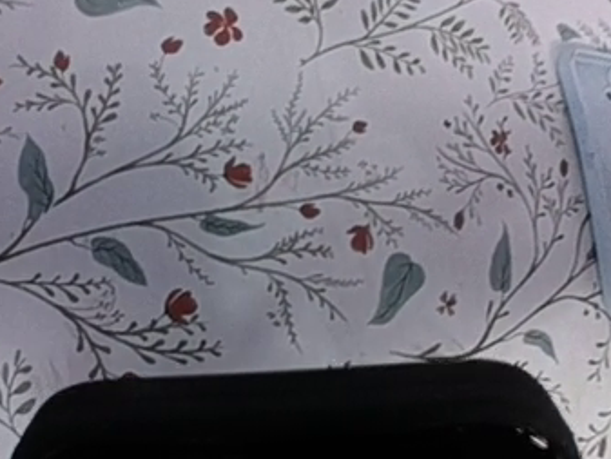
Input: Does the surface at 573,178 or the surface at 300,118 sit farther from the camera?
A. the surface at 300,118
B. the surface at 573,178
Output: B. the surface at 573,178
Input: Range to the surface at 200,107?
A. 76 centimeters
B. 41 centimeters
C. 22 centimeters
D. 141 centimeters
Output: C. 22 centimeters
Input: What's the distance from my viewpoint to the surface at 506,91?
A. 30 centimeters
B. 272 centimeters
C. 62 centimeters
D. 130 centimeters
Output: A. 30 centimeters
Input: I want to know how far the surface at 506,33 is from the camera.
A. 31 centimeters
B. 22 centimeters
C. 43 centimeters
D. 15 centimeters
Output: A. 31 centimeters
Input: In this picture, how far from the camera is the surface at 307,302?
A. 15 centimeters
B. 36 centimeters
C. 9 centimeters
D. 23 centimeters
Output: D. 23 centimeters
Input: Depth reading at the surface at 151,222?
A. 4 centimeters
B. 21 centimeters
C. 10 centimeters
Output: B. 21 centimeters
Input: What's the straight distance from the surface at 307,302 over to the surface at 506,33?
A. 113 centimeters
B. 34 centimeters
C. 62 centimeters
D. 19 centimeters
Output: D. 19 centimeters
